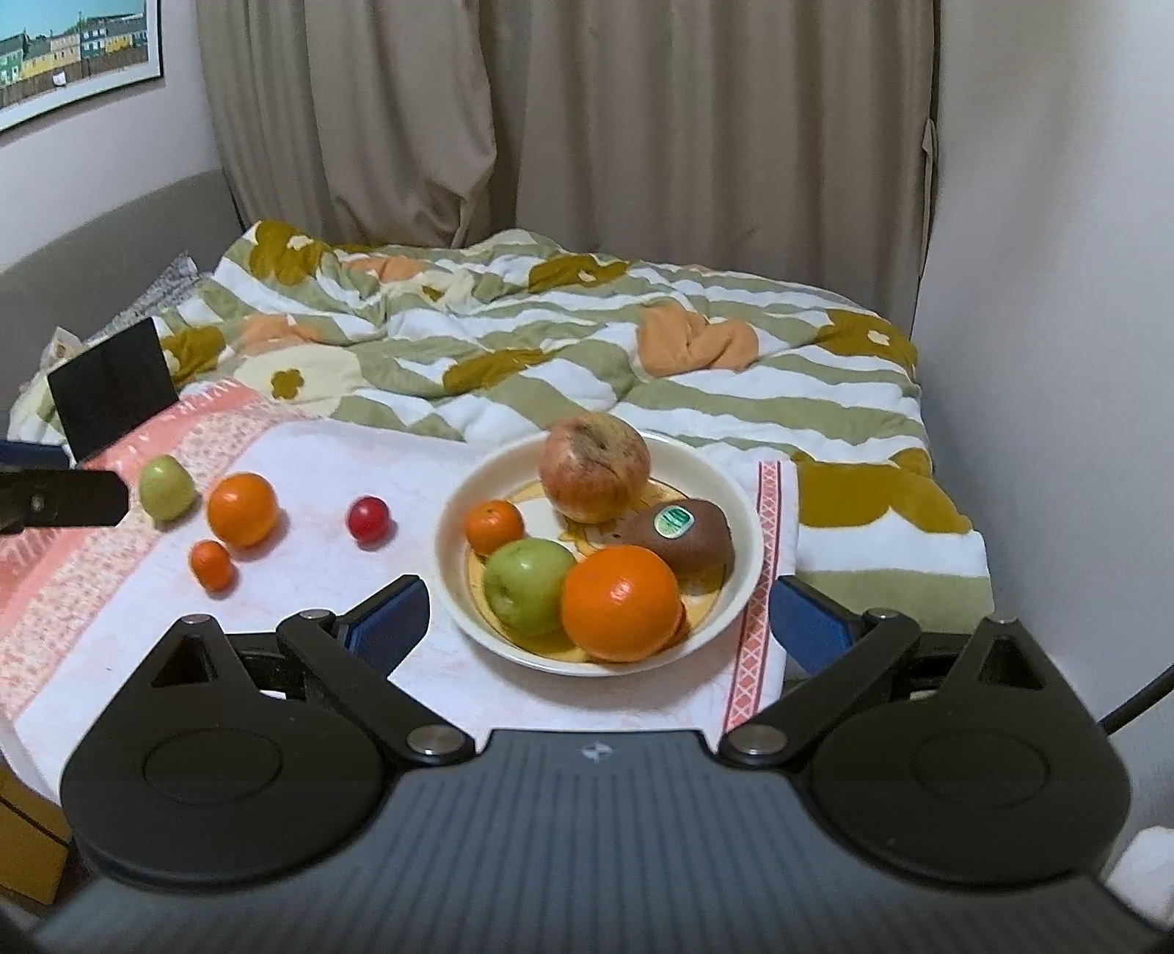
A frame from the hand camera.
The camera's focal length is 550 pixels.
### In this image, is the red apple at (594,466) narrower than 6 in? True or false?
True.

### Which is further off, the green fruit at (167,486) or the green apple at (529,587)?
The green fruit is more distant.

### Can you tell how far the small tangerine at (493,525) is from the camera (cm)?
The camera is 32.7 cm from the small tangerine at (493,525).

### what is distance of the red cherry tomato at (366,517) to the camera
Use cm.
That's 35.0 cm.

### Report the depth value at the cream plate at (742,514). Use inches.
Roughly 13.2 in from the viewpoint.

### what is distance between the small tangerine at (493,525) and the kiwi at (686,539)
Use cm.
Around 11.5 cm.

